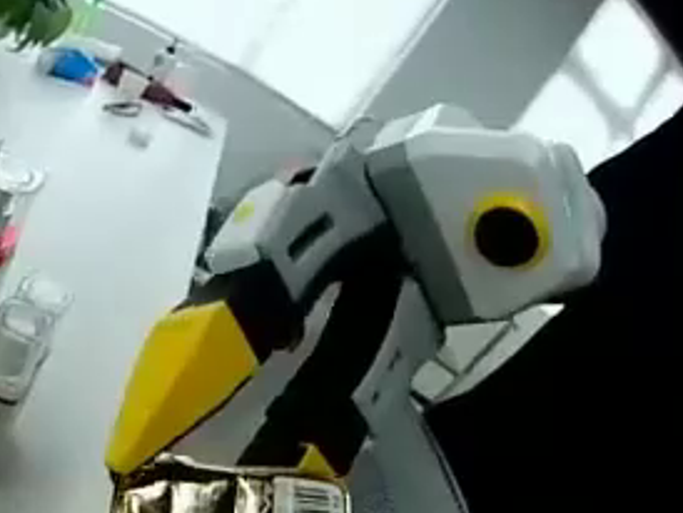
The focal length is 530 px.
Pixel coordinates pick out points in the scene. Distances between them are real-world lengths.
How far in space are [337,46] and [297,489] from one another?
2.48 m

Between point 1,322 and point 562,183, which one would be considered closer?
point 562,183

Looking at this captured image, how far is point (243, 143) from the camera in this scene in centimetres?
244.9

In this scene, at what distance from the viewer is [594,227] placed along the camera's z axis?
19.4 centimetres

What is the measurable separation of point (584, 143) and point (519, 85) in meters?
0.53

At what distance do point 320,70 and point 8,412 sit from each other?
2.40 metres

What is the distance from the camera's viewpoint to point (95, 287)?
48.5 cm

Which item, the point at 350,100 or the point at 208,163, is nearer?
the point at 208,163

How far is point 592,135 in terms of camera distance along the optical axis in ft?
8.95

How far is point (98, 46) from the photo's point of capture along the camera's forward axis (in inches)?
56.30

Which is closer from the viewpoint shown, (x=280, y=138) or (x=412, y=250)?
(x=412, y=250)

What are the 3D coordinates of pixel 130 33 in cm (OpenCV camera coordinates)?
(-87.5, -105.4, 212.5)

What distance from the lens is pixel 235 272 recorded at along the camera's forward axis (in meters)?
0.14

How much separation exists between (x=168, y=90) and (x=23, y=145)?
85.4cm

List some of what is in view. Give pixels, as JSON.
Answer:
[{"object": "small clear-capped bottle", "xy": [8, 352]}]

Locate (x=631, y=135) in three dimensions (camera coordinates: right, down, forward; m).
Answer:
(1.766, -0.779, 2.771)

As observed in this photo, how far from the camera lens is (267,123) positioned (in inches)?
96.11

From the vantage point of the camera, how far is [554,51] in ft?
8.22
